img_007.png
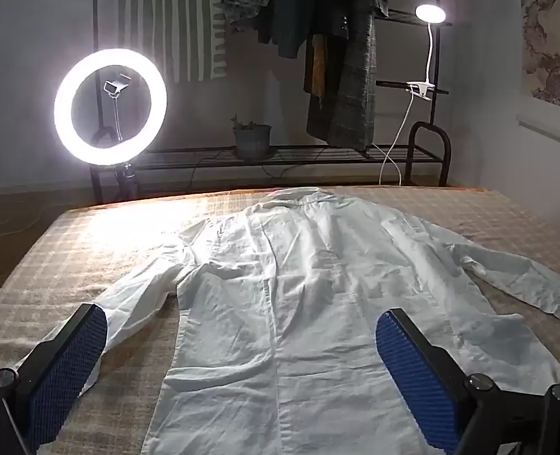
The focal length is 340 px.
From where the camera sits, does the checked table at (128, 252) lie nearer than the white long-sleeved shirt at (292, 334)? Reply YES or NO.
NO
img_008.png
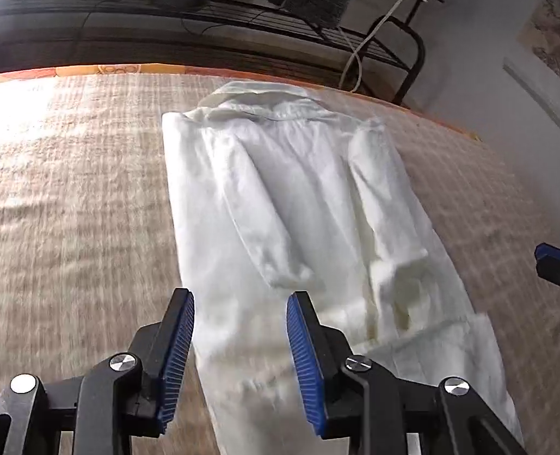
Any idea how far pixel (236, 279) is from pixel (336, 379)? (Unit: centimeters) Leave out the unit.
12.8
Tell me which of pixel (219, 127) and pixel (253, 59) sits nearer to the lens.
pixel (219, 127)
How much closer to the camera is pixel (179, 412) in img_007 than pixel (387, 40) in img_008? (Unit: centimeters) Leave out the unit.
117.0
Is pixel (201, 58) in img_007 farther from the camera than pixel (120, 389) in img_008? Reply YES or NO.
YES
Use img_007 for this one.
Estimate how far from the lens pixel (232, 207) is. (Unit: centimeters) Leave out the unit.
66.7
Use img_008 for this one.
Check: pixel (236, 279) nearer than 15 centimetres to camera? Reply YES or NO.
NO
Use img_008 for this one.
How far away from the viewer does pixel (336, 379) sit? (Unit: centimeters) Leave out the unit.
7.7
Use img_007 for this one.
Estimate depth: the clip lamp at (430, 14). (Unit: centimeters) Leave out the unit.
93.9
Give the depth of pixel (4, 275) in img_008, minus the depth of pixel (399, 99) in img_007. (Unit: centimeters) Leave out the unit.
-151.1
